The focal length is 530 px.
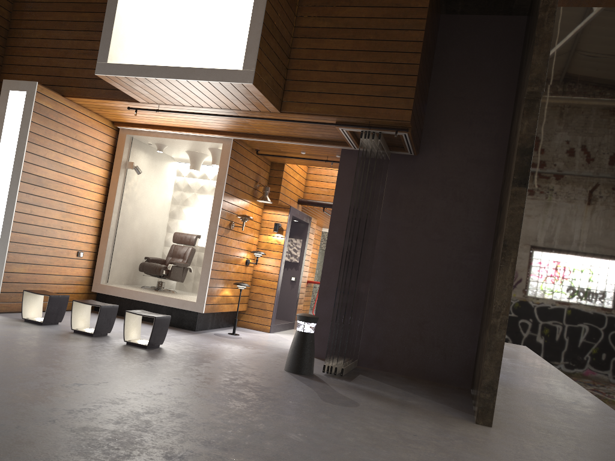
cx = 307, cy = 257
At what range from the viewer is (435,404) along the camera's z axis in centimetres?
569

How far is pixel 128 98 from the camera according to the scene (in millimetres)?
7155

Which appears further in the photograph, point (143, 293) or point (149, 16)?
point (143, 293)

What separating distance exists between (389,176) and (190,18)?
12.0ft

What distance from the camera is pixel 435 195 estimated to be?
7342 mm

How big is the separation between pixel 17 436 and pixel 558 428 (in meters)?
4.97

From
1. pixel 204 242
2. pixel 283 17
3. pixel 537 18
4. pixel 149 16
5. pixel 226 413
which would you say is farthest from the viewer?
pixel 204 242

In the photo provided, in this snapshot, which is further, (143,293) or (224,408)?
(143,293)

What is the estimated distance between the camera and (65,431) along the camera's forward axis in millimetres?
3191

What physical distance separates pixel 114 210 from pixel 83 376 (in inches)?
182

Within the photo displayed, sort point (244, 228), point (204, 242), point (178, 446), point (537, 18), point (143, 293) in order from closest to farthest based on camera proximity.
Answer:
point (178, 446)
point (537, 18)
point (143, 293)
point (244, 228)
point (204, 242)

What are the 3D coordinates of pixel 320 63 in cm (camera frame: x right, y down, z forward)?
(16, -234, 644)

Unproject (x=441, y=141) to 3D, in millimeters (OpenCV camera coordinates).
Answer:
(1852, -1605, 7373)

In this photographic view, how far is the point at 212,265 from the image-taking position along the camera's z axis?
26.5ft

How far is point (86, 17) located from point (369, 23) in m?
4.04

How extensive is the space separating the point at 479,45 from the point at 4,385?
691cm

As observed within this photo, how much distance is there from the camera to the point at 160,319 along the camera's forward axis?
6.27 m

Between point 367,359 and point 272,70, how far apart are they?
13.1ft

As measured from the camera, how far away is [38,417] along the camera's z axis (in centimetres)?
336

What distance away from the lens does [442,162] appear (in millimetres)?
7343

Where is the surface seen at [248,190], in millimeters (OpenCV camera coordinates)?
(-995, -1119, 8946)

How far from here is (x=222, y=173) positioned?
8.09 meters

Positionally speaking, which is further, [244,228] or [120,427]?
[244,228]
